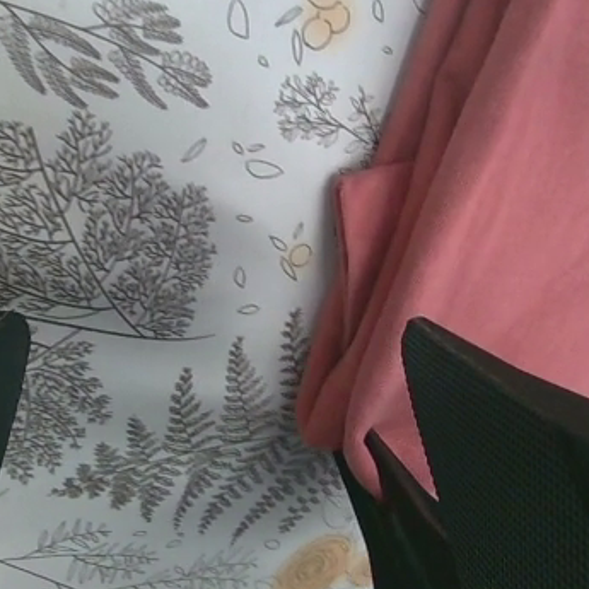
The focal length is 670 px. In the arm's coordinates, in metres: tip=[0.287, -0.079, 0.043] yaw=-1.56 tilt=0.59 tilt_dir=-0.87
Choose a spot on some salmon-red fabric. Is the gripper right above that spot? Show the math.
Salmon-red fabric: pixel (560, 200)
Where the gripper would land: (157, 267)
Error right in the image ≈ 0.117 m
Error up in the image ≈ 0.006 m
Image right, in the arm's axes = (cos(yaw), sin(yaw)) = (cos(-1.56), sin(-1.56)) = (0.011, -1.000)
Image up, in the arm's axes = (-sin(yaw), cos(yaw)) = (1.000, 0.011)
Move = error right * image right + error up * image up = 0.117 * (0.011, -1.000) + 0.006 * (1.000, 0.011) = (0.007, -0.117) m
New position = tip + move = (0.287, -0.079) + (0.007, -0.117) = (0.294, -0.196) m
Distance to move = sqrt(0.007^2 + (-0.117)^2) = 0.117 m
Lined up (within 0.02 m)? 0.117 >= 0.02, so no
